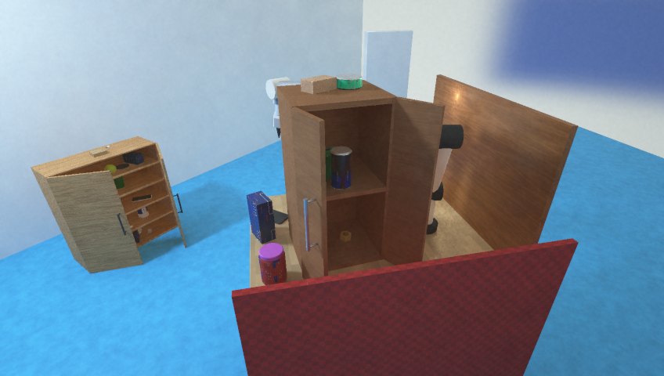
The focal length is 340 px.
more distant of the box located at <318, 84> / pixel <637, 353>: pixel <637, 353>
the can located at <348, 81> distance from lens (inches): 40.0
depth at the jar located at <272, 264> (inches): 41.7
lens-to-pixel <105, 272> distance (inches): 95.4
pixel <262, 232> depth value (inches): 50.6
depth reading for pixel <402, 254> (inches): 45.2
measured depth of pixel <405, 215> (inches): 42.4
